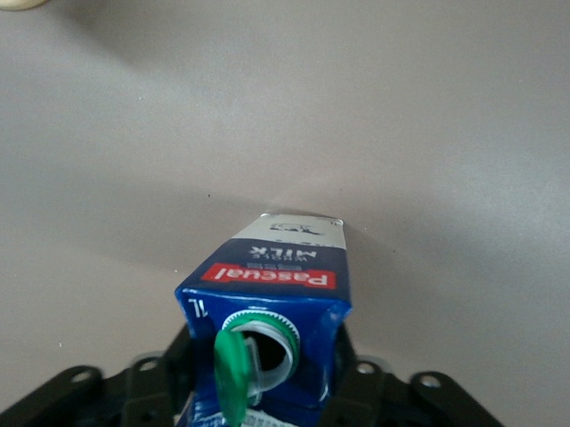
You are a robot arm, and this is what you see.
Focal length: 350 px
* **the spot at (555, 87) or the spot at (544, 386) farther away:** the spot at (544, 386)
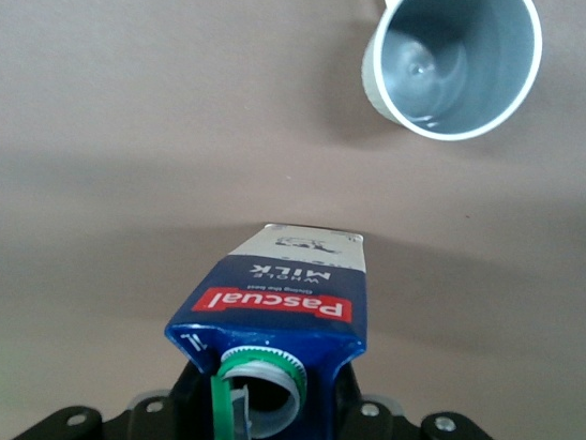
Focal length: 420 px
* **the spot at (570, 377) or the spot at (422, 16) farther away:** the spot at (570, 377)
